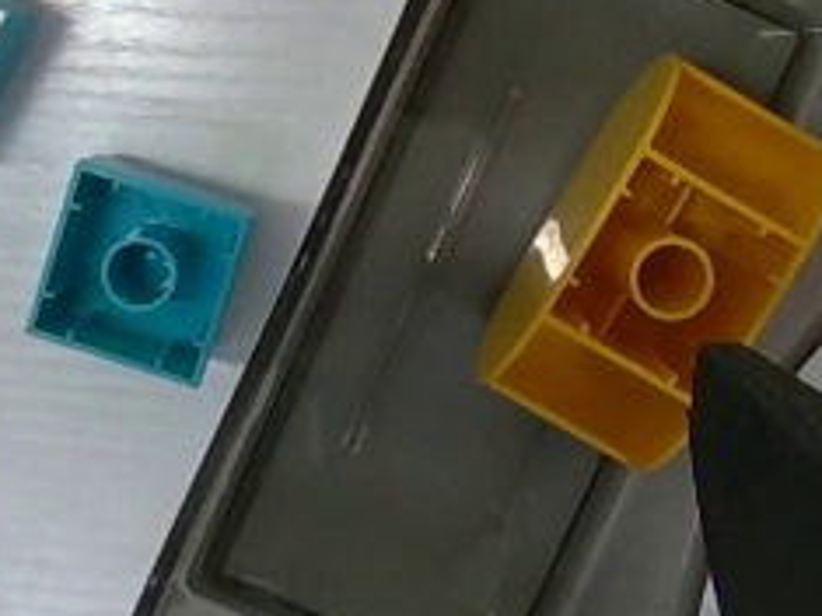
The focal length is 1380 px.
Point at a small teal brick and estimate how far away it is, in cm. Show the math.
Location: (148, 250)
Edge pixels: (55, 241), (229, 296)
Size in the image = √((229 - 55)² + (296 - 241)²) = 182 px
Physical size ≈ 3.1 cm
Distance = focal length × physical size / size in the image = 1380 × 3.1 / 182 = 23.5 cm
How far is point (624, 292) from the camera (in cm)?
21.8
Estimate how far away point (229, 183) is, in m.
0.255
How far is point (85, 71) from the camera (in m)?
0.253
